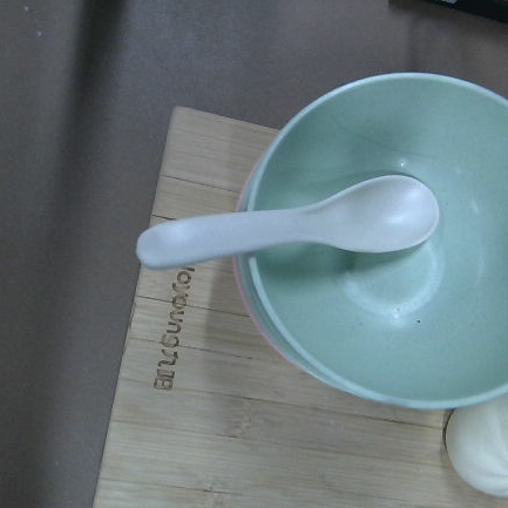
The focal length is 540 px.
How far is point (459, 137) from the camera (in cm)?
24.3
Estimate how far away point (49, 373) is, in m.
0.293
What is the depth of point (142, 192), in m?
0.307
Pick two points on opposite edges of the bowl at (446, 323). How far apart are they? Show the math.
Actual span ~ 13.3 cm
Edges: (405, 406), (428, 74)
Span in pixels = sqrt((428 - 405)**2 + (406 - 74)**2) = 333 px
